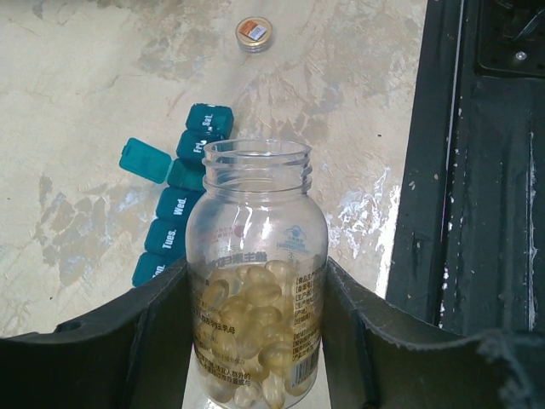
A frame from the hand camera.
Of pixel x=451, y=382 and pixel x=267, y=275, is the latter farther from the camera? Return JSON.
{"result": true}
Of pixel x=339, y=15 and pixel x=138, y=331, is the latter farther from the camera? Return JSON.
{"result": false}
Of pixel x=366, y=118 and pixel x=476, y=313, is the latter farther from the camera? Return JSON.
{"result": false}
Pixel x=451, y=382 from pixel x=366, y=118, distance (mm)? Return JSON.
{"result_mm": 301}
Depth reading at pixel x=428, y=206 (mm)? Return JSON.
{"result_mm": 284}
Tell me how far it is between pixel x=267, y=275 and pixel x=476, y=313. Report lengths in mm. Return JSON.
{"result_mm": 219}
